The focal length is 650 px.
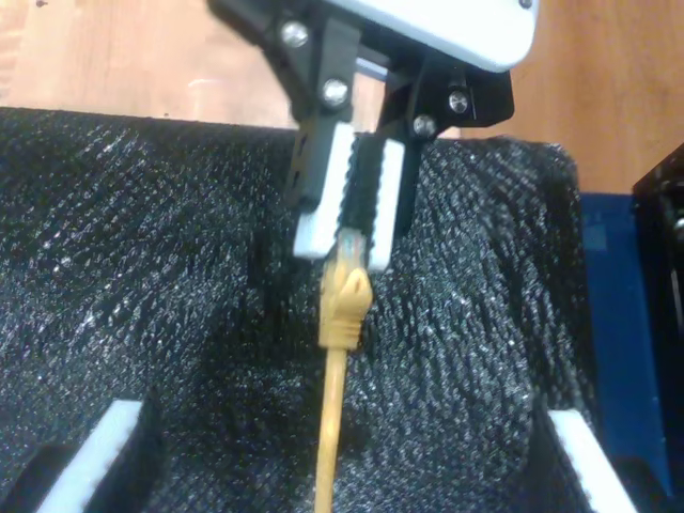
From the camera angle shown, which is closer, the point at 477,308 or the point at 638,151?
the point at 477,308

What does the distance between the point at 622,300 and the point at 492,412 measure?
0.611 ft

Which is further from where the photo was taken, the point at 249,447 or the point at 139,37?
the point at 139,37

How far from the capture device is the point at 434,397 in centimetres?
49.5

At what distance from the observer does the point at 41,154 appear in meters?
0.505

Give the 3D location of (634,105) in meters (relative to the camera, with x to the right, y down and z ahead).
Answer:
(0.745, -0.389, 1.717)

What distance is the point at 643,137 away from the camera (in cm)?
168.8

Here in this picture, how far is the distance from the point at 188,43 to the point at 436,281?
37.4cm

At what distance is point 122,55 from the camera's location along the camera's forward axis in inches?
26.16

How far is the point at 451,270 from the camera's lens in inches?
20.66

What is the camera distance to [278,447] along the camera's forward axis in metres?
0.469

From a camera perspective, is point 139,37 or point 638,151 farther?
point 638,151

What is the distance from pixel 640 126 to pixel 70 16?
1.464 meters

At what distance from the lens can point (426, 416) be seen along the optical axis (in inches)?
19.30

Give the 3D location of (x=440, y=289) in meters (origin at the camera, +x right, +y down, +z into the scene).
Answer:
(0.073, 0.028, 0.520)

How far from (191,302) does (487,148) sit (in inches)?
11.06

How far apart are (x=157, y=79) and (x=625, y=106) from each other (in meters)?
1.409

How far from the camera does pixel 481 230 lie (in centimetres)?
53.8

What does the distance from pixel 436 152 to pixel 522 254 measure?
11.2cm

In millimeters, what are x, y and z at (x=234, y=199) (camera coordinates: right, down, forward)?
(-91, -43, 517)

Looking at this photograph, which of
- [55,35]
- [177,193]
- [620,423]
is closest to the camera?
[177,193]

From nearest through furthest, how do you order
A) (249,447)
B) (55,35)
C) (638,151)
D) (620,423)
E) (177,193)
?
(249,447)
(177,193)
(620,423)
(55,35)
(638,151)

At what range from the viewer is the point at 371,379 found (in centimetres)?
49.2
